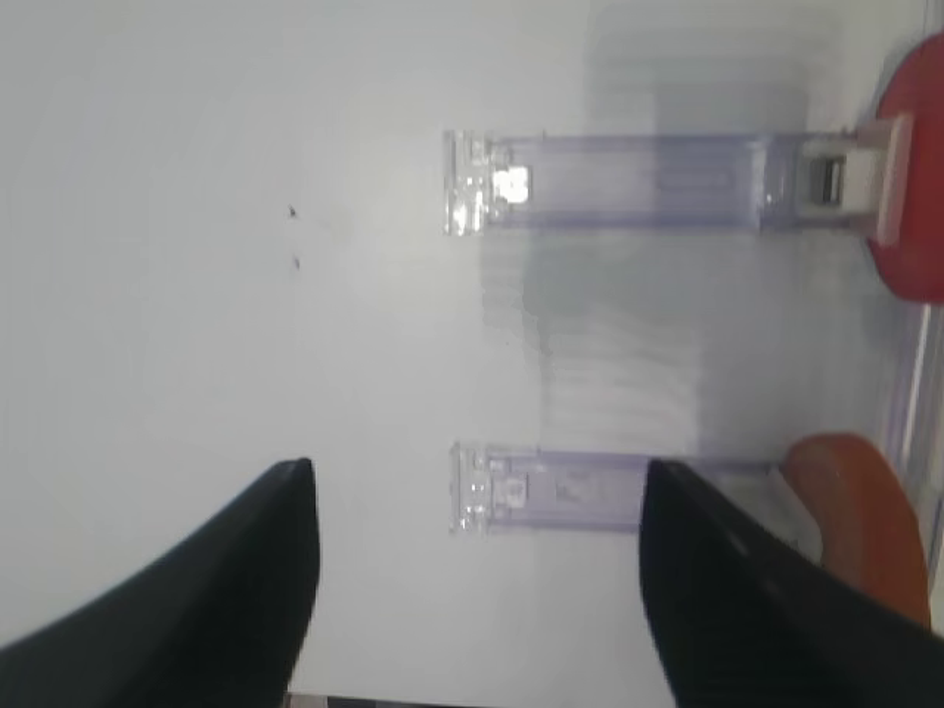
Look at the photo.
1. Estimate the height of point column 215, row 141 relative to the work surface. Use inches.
0.0 in
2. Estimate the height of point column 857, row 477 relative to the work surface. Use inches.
2.7 in
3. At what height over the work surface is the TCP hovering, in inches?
6.6 in
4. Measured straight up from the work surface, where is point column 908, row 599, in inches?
3.7 in
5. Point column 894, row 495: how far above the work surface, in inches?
3.0 in
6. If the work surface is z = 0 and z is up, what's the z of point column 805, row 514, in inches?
1.7 in
